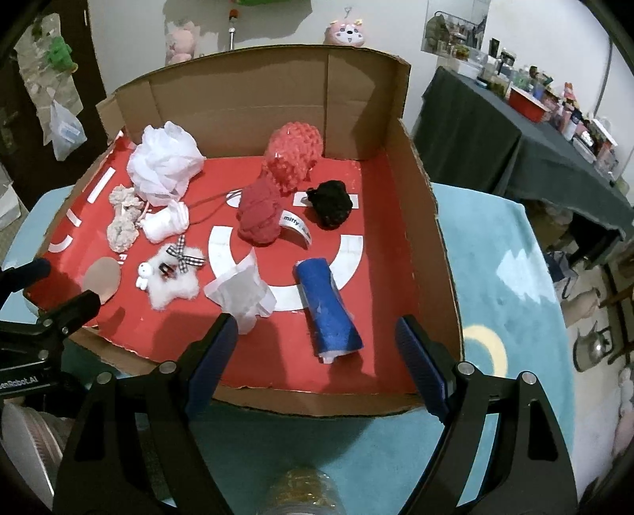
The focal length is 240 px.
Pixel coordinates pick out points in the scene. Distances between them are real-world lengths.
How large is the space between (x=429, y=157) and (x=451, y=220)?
2.896 feet

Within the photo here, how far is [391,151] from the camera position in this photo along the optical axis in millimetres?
225

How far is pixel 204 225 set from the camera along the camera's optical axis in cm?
21.8

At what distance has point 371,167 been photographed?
263mm

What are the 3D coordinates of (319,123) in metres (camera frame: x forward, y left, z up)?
(0.244, -0.005, 0.142)

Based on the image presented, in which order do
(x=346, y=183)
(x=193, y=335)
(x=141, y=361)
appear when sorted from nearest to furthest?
(x=141, y=361), (x=193, y=335), (x=346, y=183)

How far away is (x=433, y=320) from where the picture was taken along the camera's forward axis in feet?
0.393

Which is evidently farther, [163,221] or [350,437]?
[163,221]

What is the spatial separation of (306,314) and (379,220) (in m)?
0.106

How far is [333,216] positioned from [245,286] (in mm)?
92

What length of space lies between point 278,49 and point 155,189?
0.626 feet

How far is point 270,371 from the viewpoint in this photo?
146mm

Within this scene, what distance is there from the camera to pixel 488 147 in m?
0.520

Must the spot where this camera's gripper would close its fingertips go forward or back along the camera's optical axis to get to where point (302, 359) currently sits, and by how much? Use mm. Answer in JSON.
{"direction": "forward", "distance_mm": 23}

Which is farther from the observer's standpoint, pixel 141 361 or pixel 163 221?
pixel 163 221

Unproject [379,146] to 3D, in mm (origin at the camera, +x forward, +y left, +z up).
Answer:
(258, -75, 123)

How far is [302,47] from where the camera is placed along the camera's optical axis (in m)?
0.173

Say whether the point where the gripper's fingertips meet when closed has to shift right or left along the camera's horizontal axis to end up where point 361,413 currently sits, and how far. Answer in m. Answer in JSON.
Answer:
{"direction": "right", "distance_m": 0.022}

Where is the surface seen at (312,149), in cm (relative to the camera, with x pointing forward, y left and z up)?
(22.8, 0.2, 10.2)

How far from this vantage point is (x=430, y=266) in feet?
0.434

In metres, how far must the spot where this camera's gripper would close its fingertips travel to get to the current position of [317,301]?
0.032

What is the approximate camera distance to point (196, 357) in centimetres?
7.5

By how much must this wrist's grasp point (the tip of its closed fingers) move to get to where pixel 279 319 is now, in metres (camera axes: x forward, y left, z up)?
(0.040, 0.026, -0.011)

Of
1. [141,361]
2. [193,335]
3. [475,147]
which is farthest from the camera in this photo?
[475,147]

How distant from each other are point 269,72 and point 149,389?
26.6 cm

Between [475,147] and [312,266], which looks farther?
[475,147]

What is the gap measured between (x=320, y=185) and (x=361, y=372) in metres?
0.151
